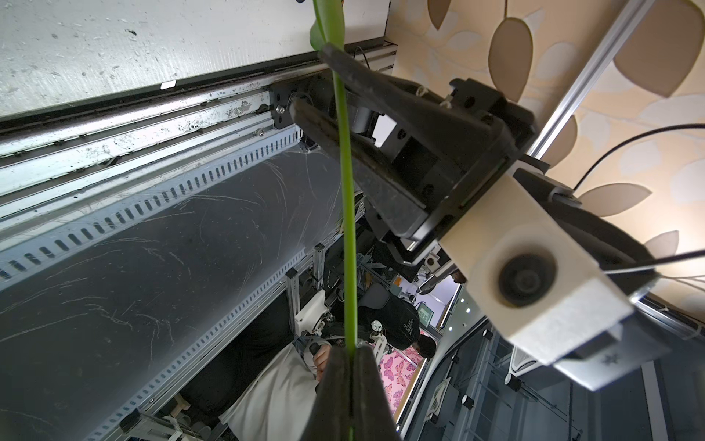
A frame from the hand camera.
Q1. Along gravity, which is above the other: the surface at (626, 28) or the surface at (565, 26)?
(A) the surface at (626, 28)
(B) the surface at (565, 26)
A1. A

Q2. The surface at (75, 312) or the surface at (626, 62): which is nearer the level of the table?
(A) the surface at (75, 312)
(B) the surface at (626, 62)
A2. A

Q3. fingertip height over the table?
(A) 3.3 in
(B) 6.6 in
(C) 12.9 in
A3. C

